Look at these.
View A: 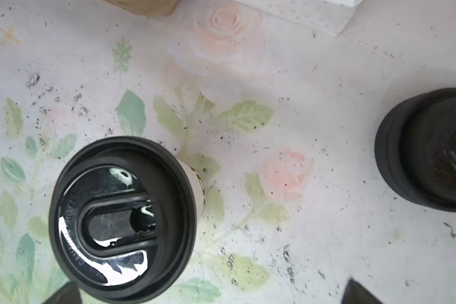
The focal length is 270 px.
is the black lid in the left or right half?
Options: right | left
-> left
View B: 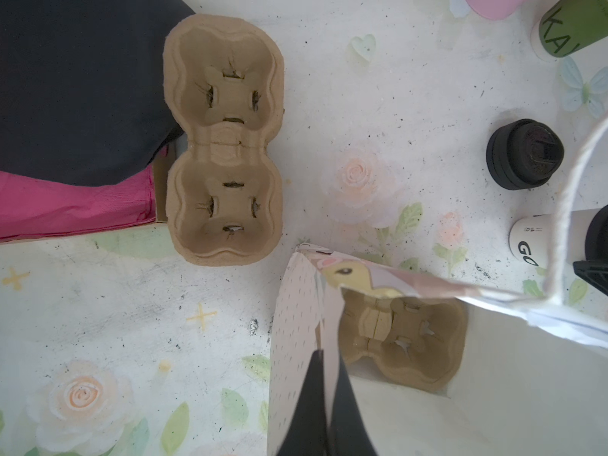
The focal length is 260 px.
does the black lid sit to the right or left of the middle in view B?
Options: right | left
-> right
